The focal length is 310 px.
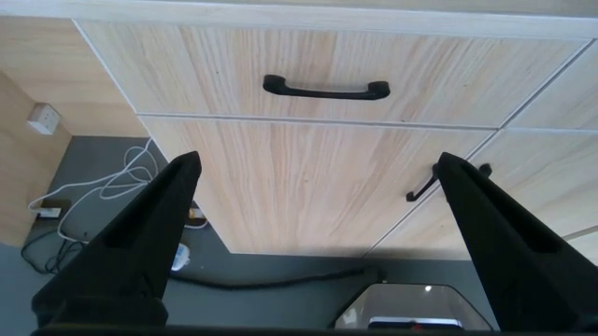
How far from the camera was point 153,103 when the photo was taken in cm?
35.7

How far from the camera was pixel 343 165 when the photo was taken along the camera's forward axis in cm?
47.6

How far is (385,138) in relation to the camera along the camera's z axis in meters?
0.41

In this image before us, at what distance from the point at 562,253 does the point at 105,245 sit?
0.389 ft

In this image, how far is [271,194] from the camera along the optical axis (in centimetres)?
57.5

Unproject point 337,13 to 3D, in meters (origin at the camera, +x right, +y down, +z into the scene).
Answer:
(0.031, -0.128, 0.254)

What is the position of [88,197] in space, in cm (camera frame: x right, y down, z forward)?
(-73.1, 9.0, 107.9)

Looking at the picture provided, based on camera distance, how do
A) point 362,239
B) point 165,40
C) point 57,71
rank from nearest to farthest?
point 165,40, point 362,239, point 57,71

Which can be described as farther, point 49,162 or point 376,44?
point 49,162

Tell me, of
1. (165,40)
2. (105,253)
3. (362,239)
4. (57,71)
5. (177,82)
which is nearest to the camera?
(105,253)

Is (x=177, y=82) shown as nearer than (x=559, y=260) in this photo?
No

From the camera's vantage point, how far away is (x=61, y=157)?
1134 millimetres

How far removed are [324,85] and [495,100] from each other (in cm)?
18.9

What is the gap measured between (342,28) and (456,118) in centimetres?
19.2

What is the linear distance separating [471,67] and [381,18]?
112mm

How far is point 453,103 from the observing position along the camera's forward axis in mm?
349

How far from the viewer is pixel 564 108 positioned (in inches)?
14.01

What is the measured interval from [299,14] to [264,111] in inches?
5.16

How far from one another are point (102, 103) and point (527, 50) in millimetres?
1139

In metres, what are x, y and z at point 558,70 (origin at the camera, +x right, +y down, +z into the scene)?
(0.251, -0.098, 0.306)

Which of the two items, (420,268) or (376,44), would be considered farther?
(420,268)

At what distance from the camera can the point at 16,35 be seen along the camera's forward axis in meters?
0.81

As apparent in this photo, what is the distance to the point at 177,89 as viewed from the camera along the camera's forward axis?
336 millimetres
